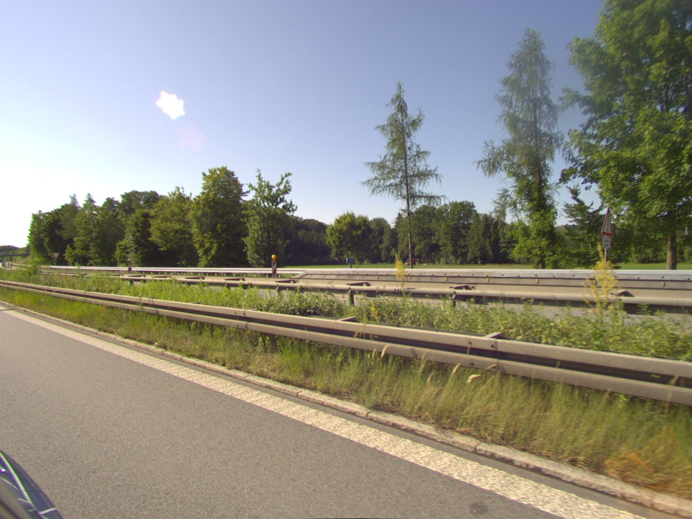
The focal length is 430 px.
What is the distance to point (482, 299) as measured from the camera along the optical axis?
6.09m

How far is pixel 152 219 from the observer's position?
51111 millimetres

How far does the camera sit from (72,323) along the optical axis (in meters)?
10.8

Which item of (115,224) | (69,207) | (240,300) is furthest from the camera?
(69,207)

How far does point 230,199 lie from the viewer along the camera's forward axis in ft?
124

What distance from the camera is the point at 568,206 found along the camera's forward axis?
21.3 meters

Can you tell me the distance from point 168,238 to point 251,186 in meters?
18.4

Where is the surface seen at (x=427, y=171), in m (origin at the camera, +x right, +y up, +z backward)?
(4.34, 4.50, -22.71)

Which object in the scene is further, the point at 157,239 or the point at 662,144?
the point at 157,239

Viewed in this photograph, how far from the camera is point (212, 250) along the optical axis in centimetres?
3732

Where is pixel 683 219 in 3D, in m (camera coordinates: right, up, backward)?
(11.24, 1.28, -14.12)

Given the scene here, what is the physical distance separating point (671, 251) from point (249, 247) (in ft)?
82.7

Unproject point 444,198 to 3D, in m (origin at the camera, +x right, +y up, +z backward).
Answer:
(5.21, 3.15, -22.64)

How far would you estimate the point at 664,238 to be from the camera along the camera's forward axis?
17434 millimetres

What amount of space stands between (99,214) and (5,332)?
60.5m

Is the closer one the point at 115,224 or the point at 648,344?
the point at 648,344

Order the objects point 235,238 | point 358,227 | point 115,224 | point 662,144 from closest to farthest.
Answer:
point 662,144
point 358,227
point 235,238
point 115,224

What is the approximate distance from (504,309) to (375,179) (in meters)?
20.3

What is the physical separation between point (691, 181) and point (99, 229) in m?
69.1

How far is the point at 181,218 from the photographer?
46.8 meters

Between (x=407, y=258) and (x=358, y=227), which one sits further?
(x=358, y=227)

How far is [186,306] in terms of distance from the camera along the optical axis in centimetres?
776

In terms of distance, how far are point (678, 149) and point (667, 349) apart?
13675 millimetres
